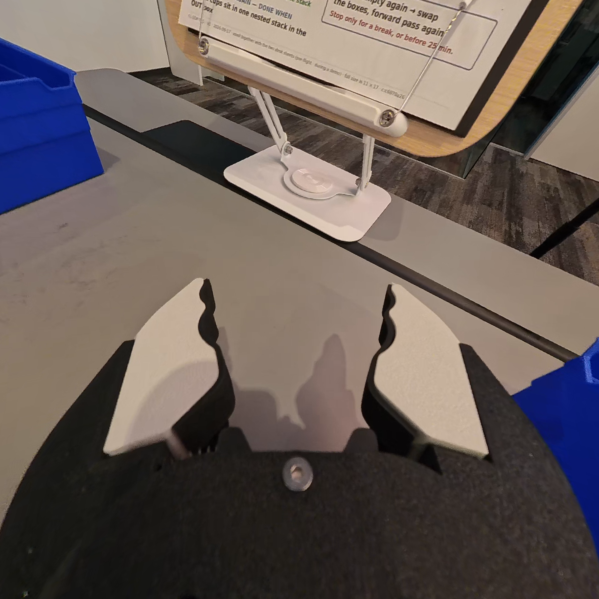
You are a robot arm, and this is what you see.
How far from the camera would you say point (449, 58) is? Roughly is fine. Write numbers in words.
eighteen centimetres

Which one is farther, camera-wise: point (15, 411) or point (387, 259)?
point (387, 259)

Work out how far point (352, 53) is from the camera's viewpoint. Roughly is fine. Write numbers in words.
twenty centimetres

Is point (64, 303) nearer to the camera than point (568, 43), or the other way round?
point (64, 303)

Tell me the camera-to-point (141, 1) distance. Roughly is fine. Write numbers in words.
two hundred twenty-one centimetres

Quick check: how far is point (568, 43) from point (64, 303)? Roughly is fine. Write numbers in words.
five hundred forty-nine centimetres

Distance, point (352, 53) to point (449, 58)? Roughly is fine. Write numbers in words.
seven centimetres

